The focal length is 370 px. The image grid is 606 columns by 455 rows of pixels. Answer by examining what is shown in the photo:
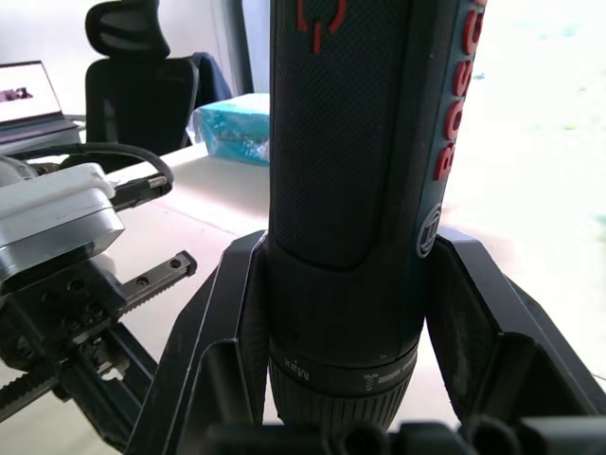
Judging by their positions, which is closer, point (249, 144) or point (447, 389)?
point (447, 389)

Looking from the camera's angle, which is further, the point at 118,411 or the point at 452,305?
the point at 118,411

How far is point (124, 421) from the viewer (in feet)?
0.43

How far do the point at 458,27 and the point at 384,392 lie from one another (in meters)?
0.07

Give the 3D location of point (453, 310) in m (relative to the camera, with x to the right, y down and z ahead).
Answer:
(0.029, 0.016, 0.069)

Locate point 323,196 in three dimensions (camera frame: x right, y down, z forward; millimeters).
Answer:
(4, -5, 64)

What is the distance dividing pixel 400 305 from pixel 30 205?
4.74 inches

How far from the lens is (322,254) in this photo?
6.8 centimetres

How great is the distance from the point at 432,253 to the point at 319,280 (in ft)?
0.08

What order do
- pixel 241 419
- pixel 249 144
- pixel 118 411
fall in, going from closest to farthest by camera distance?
1. pixel 241 419
2. pixel 118 411
3. pixel 249 144

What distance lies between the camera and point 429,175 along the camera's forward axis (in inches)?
2.44

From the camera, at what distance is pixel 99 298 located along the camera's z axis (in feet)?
0.49

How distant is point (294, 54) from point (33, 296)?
0.452ft

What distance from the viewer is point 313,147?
62 mm

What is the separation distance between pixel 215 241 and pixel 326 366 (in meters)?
0.35

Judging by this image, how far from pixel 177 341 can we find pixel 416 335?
0.05 meters

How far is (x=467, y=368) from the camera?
6.5 cm

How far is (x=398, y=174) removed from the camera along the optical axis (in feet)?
0.20

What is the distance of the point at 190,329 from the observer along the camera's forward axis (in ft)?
0.20

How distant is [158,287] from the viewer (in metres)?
0.18

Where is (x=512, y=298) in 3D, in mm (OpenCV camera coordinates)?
(36, 12, 63)

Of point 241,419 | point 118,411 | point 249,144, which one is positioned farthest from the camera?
point 249,144
